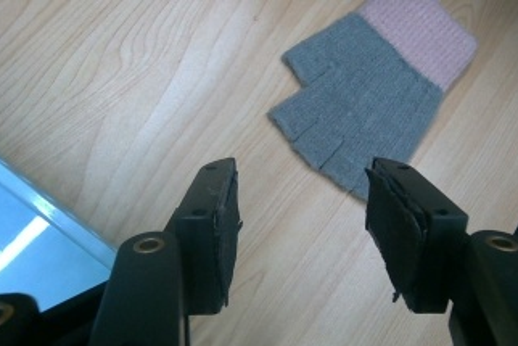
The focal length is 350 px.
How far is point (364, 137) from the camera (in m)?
0.234
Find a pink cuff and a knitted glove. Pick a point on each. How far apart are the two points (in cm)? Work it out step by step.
Pink cuff: pixel (414, 23), depth ≈ 26.4 cm
Knitted glove: pixel (378, 66), depth ≈ 24.8 cm
Offset across the image ≈ 5.0 cm
Depth offset = 26.4 − 24.8 = 1.6 cm
Total distance = √(offset across the image² + depth offset²) = √(5.0² + 1.6²) = 5.2 cm
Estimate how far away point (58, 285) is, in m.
0.190
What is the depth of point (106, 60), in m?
0.219
